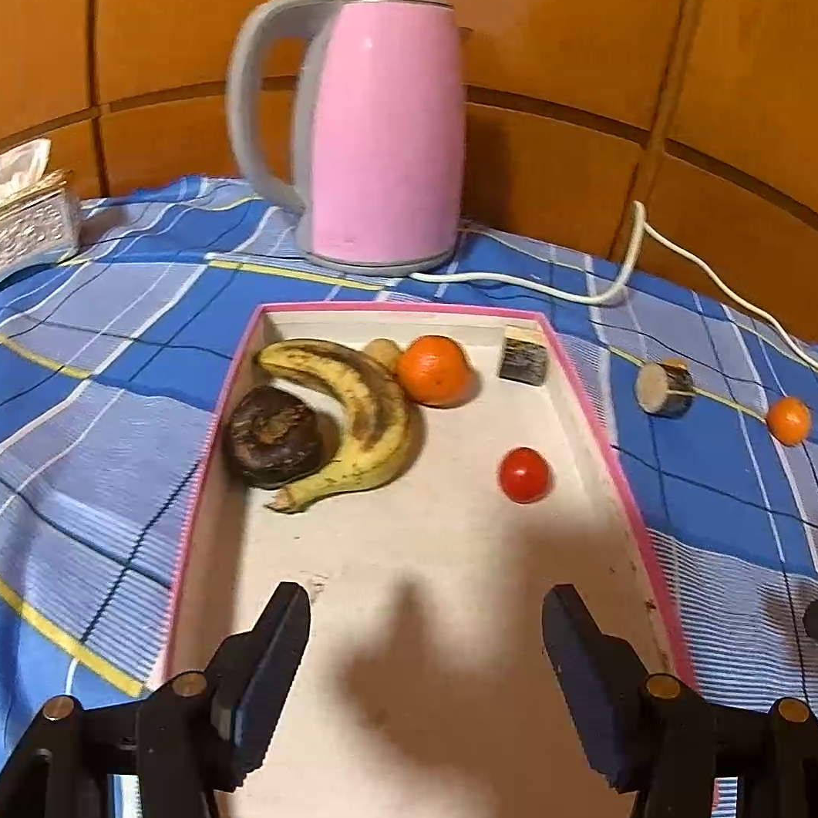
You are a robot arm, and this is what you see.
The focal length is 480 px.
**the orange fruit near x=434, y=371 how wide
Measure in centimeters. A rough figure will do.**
4 centimeters.

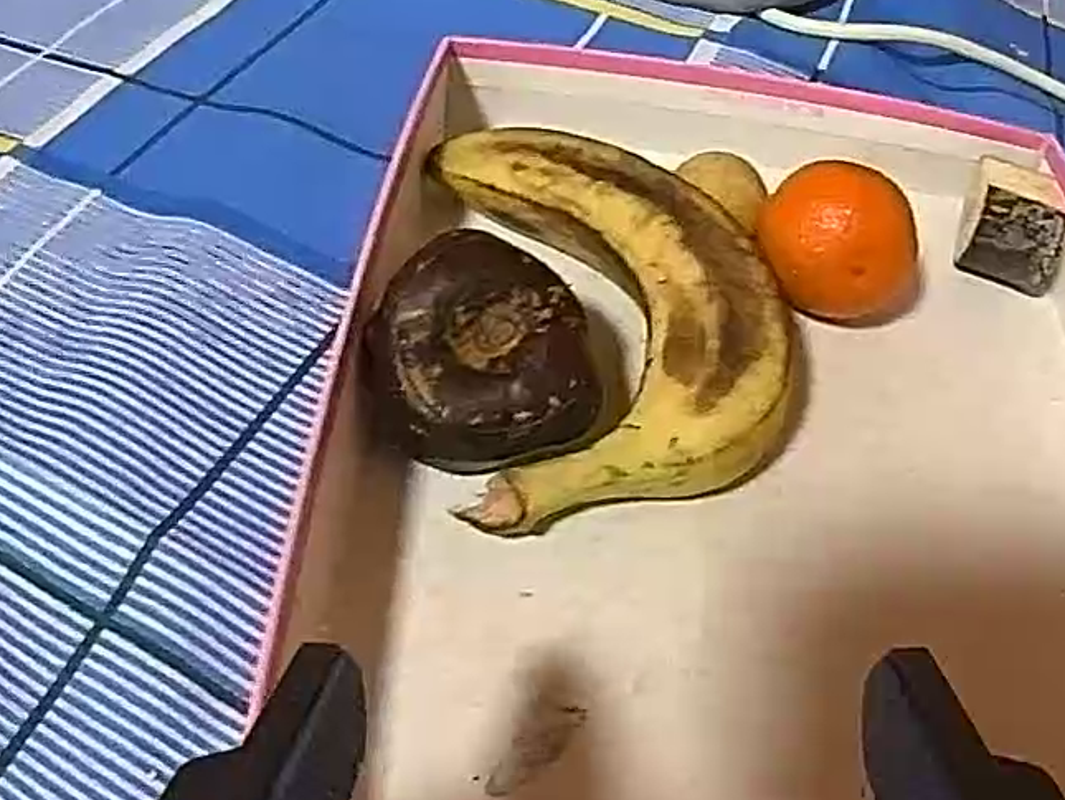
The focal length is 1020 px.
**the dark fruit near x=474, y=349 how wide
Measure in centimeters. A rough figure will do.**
5 centimeters.

